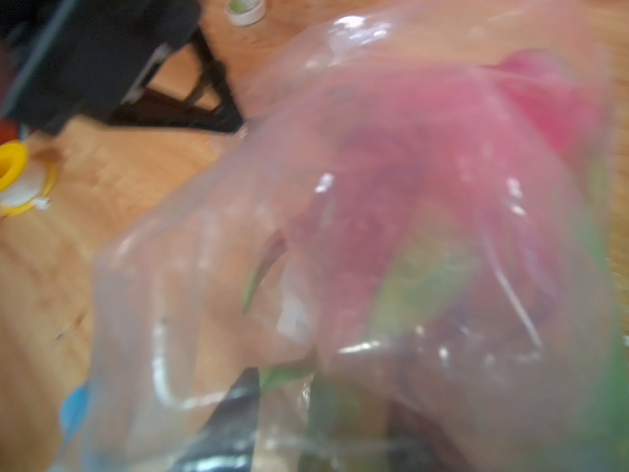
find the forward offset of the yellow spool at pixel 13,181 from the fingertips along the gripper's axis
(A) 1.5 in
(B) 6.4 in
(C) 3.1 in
(B)

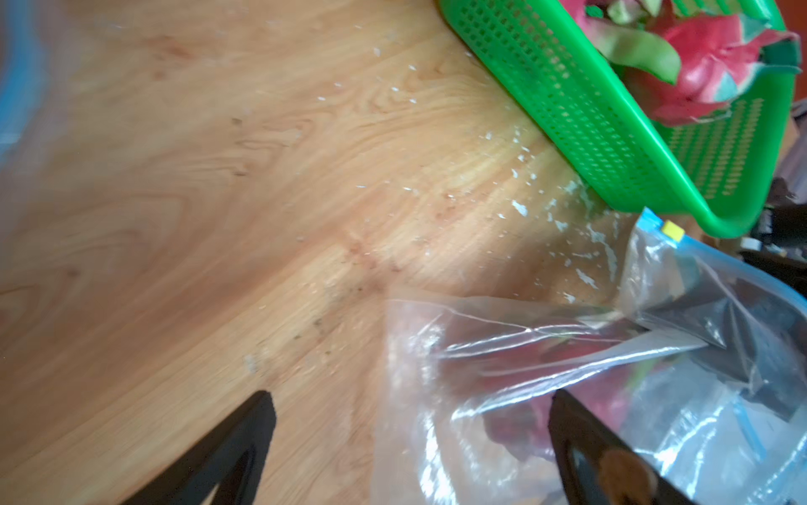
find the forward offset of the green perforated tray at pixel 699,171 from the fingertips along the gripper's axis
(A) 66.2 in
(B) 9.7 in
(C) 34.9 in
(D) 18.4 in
(B)

